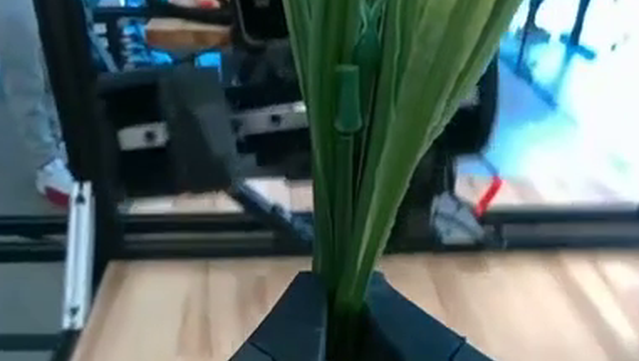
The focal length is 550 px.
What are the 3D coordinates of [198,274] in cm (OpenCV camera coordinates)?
(-13.9, 10.8, 61.6)

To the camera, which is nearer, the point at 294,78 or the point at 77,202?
the point at 294,78

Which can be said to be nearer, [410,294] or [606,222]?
[410,294]

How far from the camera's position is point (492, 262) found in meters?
0.654

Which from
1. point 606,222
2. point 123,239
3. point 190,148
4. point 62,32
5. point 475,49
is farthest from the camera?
point 606,222

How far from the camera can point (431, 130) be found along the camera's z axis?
95 mm

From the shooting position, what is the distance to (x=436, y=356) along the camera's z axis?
0.231 ft

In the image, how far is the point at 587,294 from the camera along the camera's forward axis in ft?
1.995

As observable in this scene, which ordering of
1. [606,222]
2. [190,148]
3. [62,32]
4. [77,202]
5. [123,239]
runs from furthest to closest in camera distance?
[606,222] → [123,239] → [77,202] → [62,32] → [190,148]

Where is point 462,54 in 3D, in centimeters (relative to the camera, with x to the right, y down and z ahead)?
(2.3, -2.0, 9.0)

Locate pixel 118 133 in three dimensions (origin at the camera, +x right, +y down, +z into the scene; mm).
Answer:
(-94, -22, 253)

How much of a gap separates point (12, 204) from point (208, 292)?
204.7cm

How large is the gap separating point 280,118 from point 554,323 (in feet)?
1.442

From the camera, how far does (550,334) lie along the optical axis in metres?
0.551

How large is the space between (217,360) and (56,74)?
12.27 inches

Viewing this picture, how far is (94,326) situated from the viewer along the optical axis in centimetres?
53.7

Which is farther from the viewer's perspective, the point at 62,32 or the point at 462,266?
the point at 462,266

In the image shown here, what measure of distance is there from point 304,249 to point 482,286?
0.207 meters

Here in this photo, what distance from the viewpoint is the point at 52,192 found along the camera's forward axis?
2.241 meters

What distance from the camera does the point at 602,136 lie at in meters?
2.982

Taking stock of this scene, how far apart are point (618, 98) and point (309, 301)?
3.917 m

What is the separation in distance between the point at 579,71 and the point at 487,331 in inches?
152.74

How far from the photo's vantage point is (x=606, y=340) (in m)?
0.547
